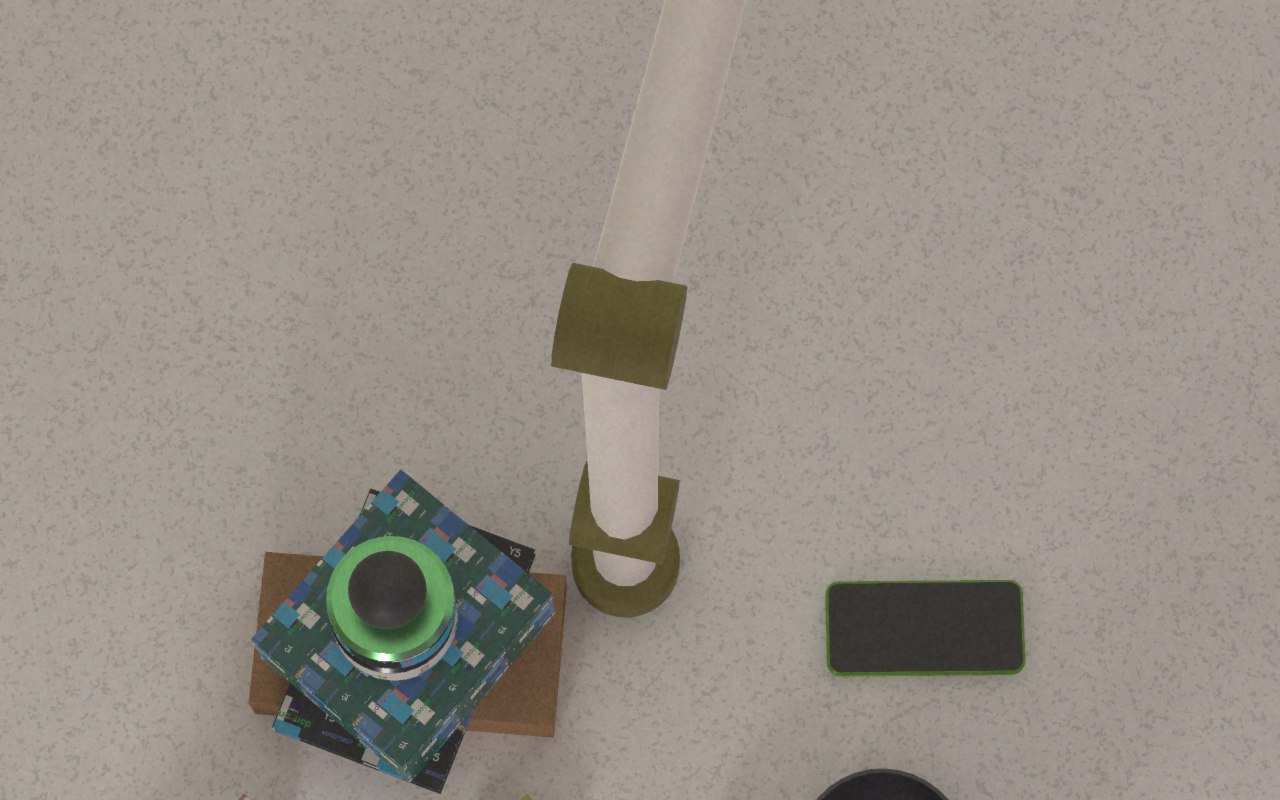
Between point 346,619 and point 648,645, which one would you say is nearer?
point 346,619

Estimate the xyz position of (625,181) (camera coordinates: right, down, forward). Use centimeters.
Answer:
(-0.8, -12.2, 194.9)

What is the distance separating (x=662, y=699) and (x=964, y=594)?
23.1 cm

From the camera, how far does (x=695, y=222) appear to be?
8.533ft

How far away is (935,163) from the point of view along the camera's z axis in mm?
2613

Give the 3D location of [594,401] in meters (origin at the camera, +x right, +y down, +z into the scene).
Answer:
(-0.026, 0.001, 2.022)

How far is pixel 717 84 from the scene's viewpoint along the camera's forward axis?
1980mm

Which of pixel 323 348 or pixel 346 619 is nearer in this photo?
pixel 346 619

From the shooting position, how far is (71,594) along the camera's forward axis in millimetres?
2527

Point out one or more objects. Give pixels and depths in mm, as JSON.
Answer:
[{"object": "phone", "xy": [924, 628], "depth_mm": 2511}]

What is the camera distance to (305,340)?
8.454 ft

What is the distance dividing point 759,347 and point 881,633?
0.765 ft

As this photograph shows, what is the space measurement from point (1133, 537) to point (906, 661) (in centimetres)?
19.2

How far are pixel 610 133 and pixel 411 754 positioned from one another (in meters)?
0.53

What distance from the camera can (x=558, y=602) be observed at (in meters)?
2.48

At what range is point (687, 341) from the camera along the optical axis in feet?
8.45

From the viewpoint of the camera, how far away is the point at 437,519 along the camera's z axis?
7.878ft

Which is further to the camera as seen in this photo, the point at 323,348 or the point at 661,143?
the point at 323,348
